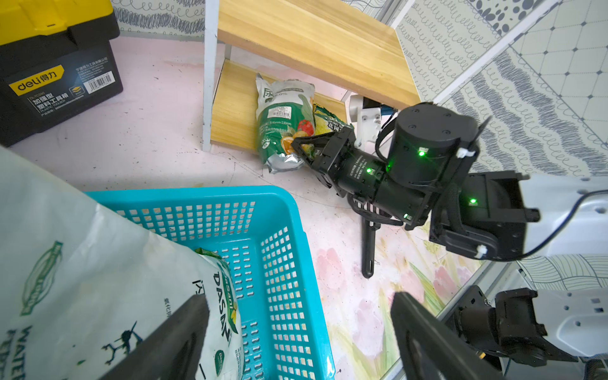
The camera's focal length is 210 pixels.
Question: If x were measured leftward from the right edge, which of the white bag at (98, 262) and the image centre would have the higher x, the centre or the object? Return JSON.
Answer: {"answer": "the object"}

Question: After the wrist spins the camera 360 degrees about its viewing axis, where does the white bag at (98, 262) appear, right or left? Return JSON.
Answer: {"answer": "left"}

